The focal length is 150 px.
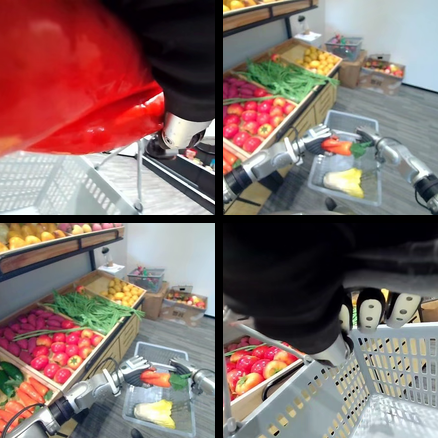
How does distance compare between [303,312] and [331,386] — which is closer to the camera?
[303,312]

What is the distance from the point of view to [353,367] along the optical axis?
320 millimetres

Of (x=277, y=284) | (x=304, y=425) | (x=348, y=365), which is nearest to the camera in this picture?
(x=277, y=284)

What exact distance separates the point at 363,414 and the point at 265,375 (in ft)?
0.940

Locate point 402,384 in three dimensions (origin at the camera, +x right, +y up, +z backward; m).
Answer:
(0.150, -0.112, -0.291)

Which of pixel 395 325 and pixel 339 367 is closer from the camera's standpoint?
pixel 395 325

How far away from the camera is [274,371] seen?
0.430 metres

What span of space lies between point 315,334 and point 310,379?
0.182 m

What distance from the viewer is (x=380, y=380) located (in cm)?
31.9

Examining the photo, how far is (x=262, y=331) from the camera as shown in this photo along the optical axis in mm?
72

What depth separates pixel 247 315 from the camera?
0.064 meters

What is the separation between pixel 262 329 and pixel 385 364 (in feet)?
0.886

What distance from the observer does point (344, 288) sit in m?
0.066

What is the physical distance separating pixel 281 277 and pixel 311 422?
24.0 cm

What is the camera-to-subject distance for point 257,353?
58.8cm

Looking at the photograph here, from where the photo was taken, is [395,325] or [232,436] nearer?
[395,325]

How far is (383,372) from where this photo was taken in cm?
30.2

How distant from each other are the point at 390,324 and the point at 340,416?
0.796ft

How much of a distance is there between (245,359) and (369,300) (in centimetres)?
55.9

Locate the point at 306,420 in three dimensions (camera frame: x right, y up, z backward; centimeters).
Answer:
(-3.7, -13.6, -22.2)

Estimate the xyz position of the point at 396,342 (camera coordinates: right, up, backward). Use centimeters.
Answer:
(11.7, -2.2, -25.0)

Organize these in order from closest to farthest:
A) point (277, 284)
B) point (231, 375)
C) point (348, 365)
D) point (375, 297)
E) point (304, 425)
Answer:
point (277, 284), point (375, 297), point (304, 425), point (348, 365), point (231, 375)

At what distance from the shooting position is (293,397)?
21.4cm
